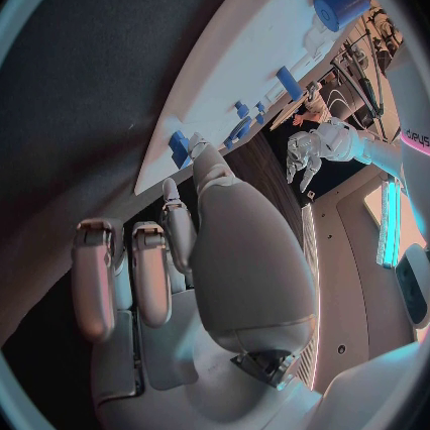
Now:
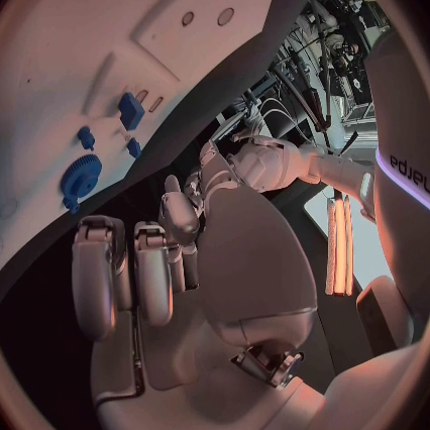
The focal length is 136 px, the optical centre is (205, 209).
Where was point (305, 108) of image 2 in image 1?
[361, 96]
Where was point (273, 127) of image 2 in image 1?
[335, 113]
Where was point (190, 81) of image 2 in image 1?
hidden
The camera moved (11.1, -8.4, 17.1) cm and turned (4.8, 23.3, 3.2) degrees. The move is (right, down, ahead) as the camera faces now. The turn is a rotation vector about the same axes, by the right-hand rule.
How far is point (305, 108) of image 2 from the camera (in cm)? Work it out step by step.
Same point in image 1: (361, 96)
Lens distortion: too large to triangulate
Depth by eye: about 45.6 cm
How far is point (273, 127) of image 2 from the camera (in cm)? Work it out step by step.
Same point in image 1: (335, 113)
Lens distortion: too large to triangulate
Depth by eye: about 117.6 cm
